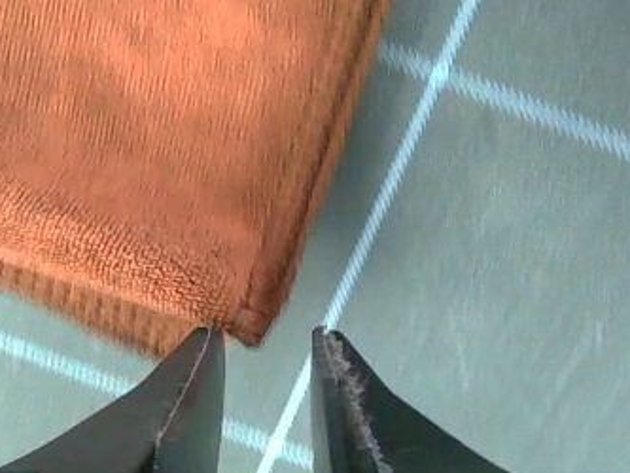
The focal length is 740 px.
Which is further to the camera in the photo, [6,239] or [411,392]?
[411,392]

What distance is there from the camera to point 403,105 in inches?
6.68

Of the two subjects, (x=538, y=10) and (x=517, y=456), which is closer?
(x=538, y=10)

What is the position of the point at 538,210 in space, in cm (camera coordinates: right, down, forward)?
(5.2, -0.6, 17.6)

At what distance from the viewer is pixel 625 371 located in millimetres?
188

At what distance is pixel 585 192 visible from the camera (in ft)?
0.569

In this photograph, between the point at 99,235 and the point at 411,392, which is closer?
the point at 99,235

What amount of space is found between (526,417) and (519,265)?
1.69 inches

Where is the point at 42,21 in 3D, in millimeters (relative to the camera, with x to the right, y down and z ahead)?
(-60, -47, 160)

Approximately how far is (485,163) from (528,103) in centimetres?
1.6

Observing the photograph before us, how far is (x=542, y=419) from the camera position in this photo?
0.195 meters

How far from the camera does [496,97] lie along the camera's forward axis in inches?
6.60

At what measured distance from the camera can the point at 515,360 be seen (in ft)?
0.621

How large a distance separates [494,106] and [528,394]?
0.075 metres

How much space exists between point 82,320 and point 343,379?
0.296ft

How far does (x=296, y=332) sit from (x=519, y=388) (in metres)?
0.059

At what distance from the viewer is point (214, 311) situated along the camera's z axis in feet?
0.553

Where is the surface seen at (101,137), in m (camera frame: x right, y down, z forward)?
(-0.049, -0.023, 0.168)

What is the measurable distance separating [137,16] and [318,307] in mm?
82

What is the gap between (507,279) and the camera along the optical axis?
0.597 ft

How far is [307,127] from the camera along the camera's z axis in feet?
0.538
